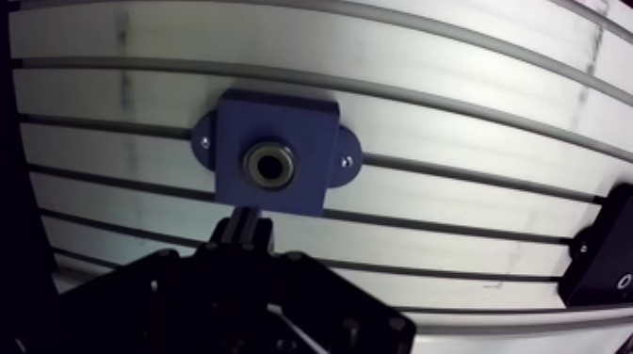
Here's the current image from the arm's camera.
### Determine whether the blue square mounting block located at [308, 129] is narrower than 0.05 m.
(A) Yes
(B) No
B

